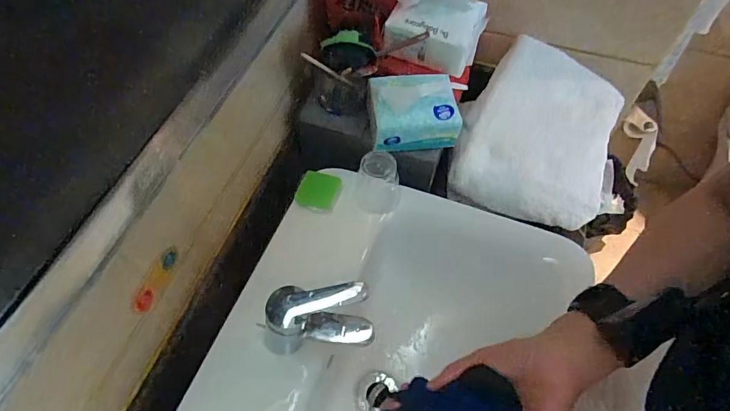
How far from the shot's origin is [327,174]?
2.164 ft

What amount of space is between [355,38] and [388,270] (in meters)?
0.326

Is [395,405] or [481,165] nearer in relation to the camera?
[395,405]

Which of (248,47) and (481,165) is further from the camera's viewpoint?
(481,165)

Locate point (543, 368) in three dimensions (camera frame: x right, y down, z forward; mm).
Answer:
(150, 137, 371)

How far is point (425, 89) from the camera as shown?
2.040ft

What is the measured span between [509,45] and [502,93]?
12.2cm

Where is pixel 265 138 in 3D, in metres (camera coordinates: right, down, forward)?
(-0.151, -0.101, 0.698)

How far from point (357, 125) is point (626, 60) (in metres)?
0.451

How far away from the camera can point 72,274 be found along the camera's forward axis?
367 mm

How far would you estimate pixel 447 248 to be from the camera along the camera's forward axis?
646mm

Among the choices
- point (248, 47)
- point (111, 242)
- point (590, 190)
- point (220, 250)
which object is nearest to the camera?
point (111, 242)

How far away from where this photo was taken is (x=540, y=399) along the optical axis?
14.38 inches

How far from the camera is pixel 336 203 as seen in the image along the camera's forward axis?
25.39 inches

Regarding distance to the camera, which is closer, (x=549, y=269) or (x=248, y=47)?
(x=248, y=47)

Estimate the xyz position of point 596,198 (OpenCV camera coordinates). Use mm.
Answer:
(362, -10, 693)

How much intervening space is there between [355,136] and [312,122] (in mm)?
70

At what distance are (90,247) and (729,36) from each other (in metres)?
1.432

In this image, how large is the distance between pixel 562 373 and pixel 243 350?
0.358 metres

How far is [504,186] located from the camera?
27.80 inches

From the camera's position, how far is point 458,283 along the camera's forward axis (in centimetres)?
64.9

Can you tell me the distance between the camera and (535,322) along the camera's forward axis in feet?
2.103

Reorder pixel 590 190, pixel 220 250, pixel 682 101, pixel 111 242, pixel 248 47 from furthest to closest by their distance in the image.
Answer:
pixel 682 101 > pixel 590 190 > pixel 220 250 > pixel 248 47 > pixel 111 242
